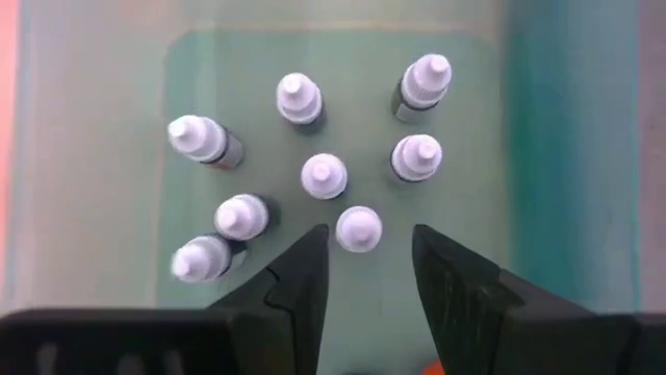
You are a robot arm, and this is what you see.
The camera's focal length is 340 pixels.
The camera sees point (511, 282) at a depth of 6.7 centimeters.
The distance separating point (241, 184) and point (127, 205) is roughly 5.7 centimeters.
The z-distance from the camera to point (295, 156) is 16.2 centimeters.
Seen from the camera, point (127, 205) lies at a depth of 16.3 centimeters.
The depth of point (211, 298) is 15.8 centimeters.
